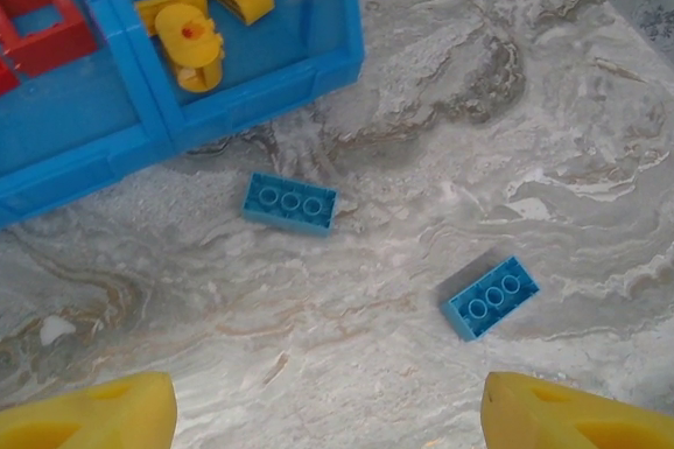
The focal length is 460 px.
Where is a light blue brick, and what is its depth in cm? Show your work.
Position in the image: (281, 202)
Opposite edges: (246, 195), (334, 215)
Apparent size = √((334 − 246)² + (215 − 195)²) = 90 px
Real size ≈ 6.5 cm
Distance from the camera = focal length × real size ÷ apparent size = 460 × 6.5 ÷ 90 = 33.2 cm
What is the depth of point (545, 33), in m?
0.439
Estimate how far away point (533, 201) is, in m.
0.374
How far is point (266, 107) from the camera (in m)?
0.332
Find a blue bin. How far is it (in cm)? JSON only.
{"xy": [107, 114], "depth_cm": 35.4}
